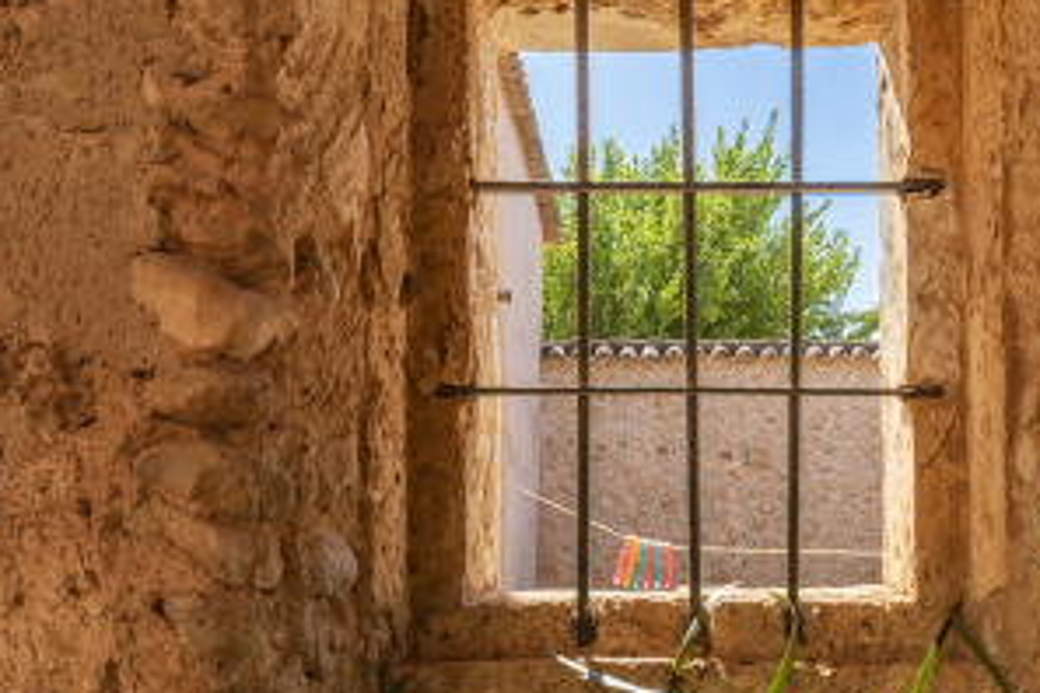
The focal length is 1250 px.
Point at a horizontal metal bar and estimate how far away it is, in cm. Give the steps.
Location: (702, 390)
Endpoints: (435, 390), (940, 393)
Apparent size = √((940 - 435)² + (393 - 390)²) = 505 px
True size ≈ 57.9 cm
Depth = focal length · true size / apparent size = 1250 · 57.9 / 505 = 143.3 cm
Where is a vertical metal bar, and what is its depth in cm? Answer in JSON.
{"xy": [583, 320], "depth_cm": 151.8}
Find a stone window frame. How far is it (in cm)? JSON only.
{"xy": [460, 271], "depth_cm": 144.4}
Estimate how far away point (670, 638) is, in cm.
142.1
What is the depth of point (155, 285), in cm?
98.0
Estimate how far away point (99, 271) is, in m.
0.979
